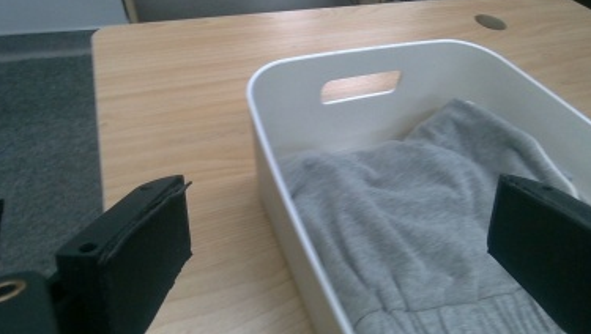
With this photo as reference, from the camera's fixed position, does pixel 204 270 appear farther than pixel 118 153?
No

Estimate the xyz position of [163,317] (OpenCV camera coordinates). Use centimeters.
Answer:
(-7.8, 8.9, 20.2)

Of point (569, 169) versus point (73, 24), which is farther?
point (73, 24)

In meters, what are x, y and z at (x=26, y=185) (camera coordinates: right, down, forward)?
(-0.740, 0.050, 0.946)

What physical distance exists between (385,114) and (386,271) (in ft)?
0.482

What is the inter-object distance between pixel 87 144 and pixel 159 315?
1033 millimetres

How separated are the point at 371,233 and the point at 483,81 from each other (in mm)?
165

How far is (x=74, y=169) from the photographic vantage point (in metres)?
0.994

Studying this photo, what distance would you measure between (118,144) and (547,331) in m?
0.315

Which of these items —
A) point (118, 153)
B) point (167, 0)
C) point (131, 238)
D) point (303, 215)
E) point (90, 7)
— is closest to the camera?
point (131, 238)

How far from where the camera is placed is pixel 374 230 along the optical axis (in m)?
0.197

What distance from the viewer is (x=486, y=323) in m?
0.171

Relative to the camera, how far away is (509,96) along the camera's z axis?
0.828 feet

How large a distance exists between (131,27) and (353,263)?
379mm

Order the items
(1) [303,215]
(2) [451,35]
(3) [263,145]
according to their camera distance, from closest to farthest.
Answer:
1. (3) [263,145]
2. (1) [303,215]
3. (2) [451,35]

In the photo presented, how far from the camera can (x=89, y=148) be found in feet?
3.433

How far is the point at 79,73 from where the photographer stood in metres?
1.269

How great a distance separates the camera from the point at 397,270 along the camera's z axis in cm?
18.8

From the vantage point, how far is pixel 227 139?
302 millimetres

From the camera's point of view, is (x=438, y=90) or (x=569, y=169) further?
(x=438, y=90)

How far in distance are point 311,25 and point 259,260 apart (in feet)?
1.102

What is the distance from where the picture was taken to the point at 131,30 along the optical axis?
400 mm

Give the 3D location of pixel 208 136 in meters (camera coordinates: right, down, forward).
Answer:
(-0.076, -0.027, 0.303)
